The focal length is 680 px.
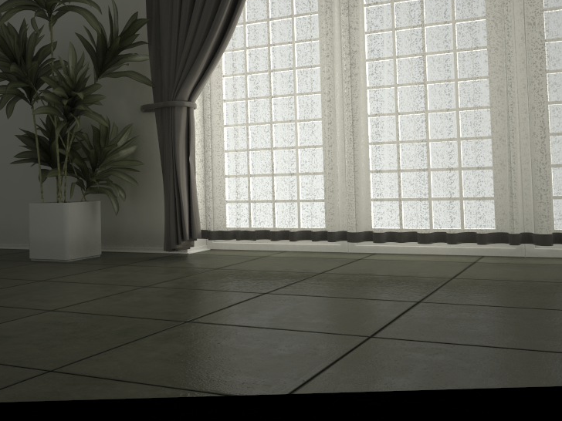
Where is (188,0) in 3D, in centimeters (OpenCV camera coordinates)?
(-55, -126, 399)

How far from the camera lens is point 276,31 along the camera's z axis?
3.98 metres

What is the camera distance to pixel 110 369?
5.55 ft

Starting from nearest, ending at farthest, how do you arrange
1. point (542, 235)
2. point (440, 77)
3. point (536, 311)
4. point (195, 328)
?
point (195, 328) → point (536, 311) → point (542, 235) → point (440, 77)

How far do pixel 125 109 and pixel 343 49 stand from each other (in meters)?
1.61

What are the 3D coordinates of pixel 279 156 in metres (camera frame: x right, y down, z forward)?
(-0.01, -0.32, 4.02)

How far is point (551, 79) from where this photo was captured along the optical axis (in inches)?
135

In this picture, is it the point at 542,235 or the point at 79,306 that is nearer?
the point at 79,306

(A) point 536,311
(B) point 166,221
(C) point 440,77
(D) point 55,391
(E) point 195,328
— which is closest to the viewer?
(D) point 55,391

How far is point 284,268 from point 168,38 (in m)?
1.62

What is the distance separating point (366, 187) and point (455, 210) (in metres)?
0.52

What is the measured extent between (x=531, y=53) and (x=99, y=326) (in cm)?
246

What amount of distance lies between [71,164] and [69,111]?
0.48 meters

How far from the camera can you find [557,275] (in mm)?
3089

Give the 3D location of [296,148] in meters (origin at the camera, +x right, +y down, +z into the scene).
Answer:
(0.09, -0.36, 3.97)

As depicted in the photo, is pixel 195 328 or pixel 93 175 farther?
pixel 93 175

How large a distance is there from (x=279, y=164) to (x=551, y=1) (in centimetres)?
169

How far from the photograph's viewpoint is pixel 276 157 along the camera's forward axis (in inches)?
157

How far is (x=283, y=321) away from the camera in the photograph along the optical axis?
2.23 metres

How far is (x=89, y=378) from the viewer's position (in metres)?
1.61

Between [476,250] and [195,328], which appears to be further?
[476,250]

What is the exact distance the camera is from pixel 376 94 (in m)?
3.71

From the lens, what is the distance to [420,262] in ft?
12.0
